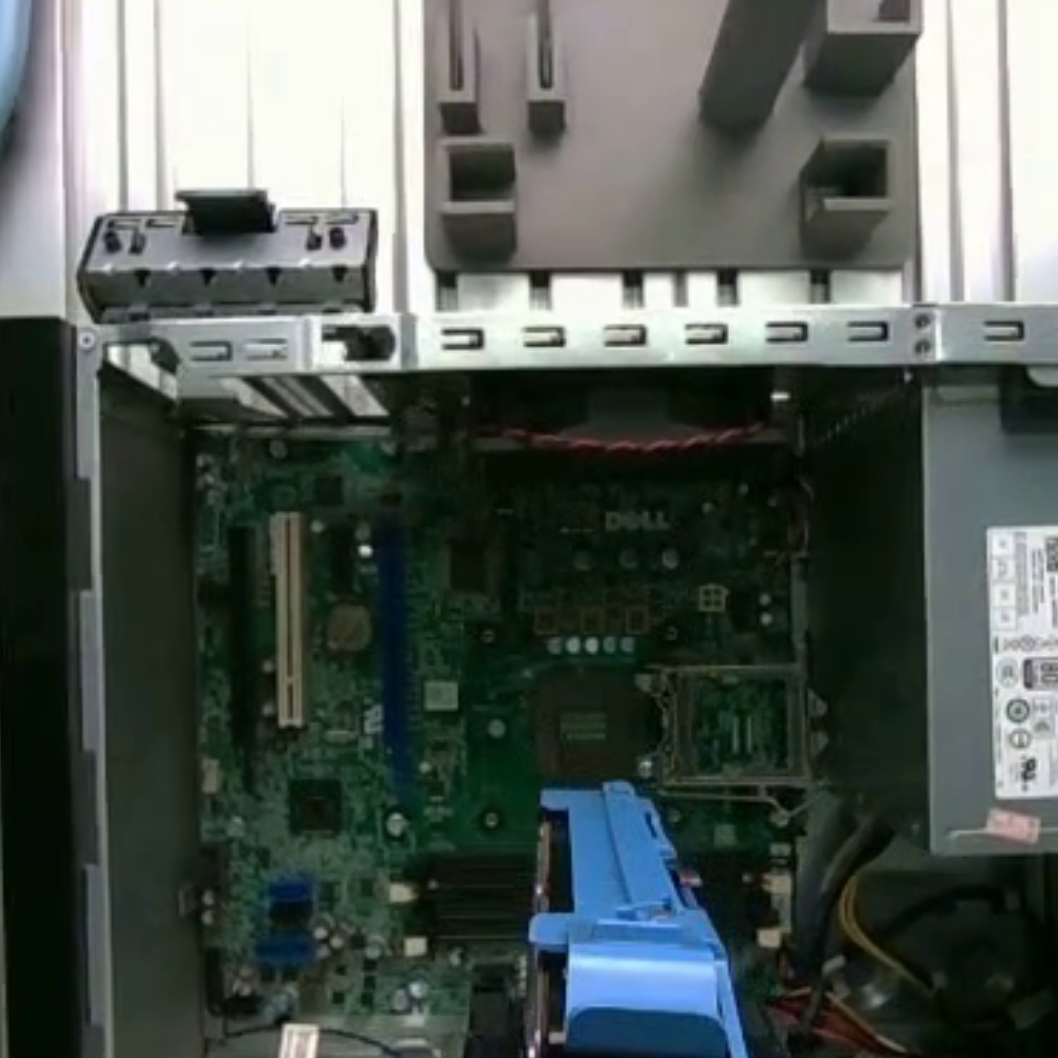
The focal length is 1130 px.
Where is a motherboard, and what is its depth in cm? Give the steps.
Pixel: (450, 632)
Endpoints: (200, 725), (814, 717)
Apparent span = sqrt((814 - 200)^2 + (725 - 717)^2) = 614 px
Actual span ≈ 24.7 cm
Depth = focal length * actual span / apparent span = 1130 * 24.7 / 614 = 45.5 cm
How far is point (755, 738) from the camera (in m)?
0.457
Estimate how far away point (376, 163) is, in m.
0.480
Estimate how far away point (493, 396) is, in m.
0.323
